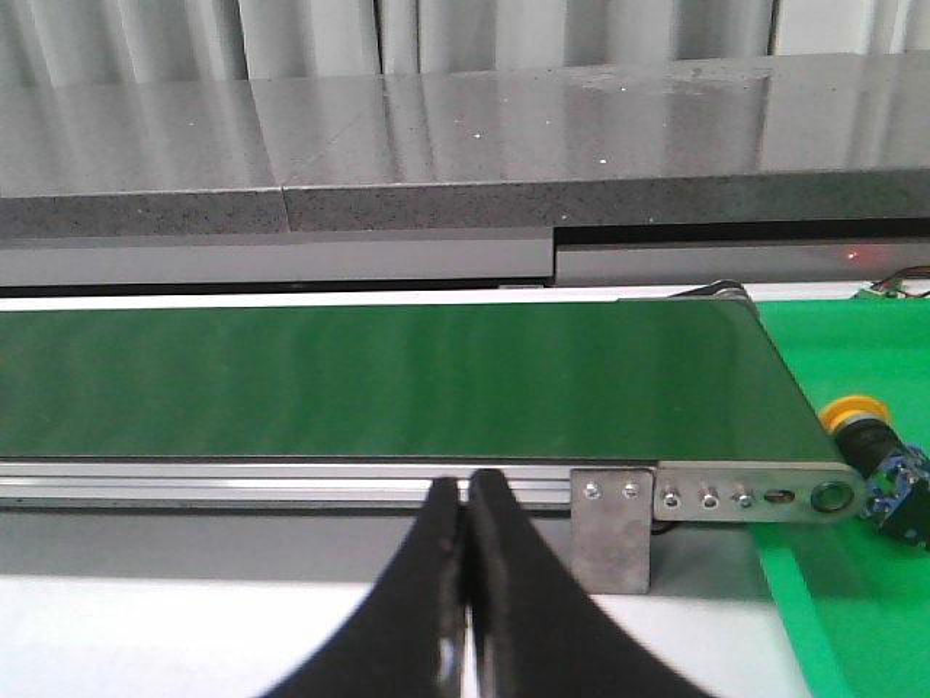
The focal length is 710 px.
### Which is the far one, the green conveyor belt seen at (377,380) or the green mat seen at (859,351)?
green mat

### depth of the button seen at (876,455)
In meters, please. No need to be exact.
0.31

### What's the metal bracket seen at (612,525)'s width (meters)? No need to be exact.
0.03

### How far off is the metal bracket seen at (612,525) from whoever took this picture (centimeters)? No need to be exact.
29

